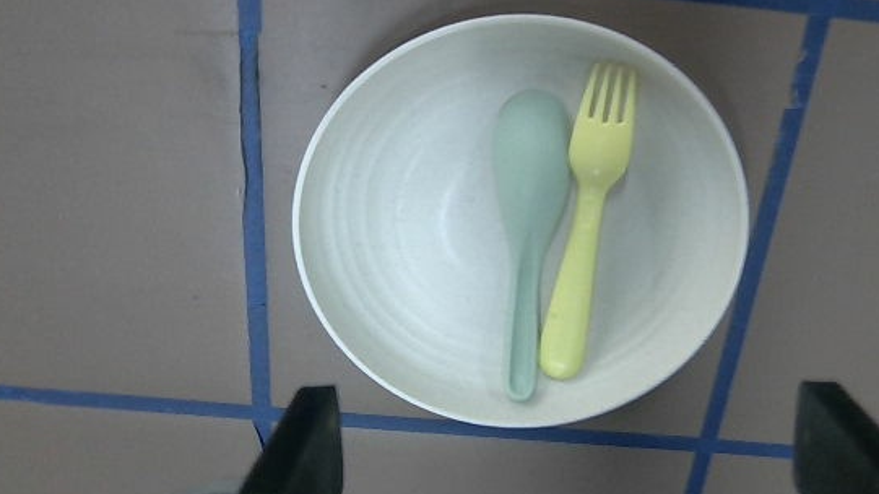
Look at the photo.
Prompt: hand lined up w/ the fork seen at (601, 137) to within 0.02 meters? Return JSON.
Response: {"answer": false}

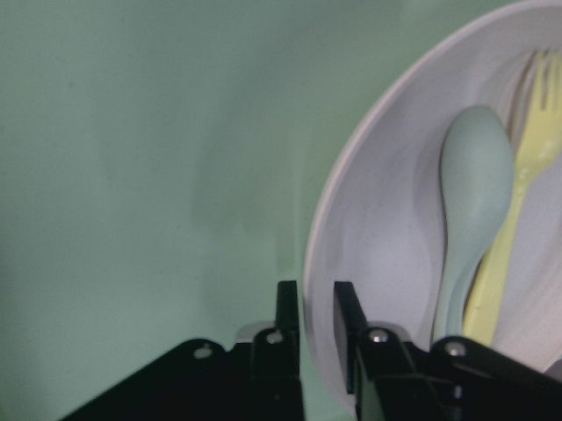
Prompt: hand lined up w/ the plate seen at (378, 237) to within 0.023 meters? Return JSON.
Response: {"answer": false}

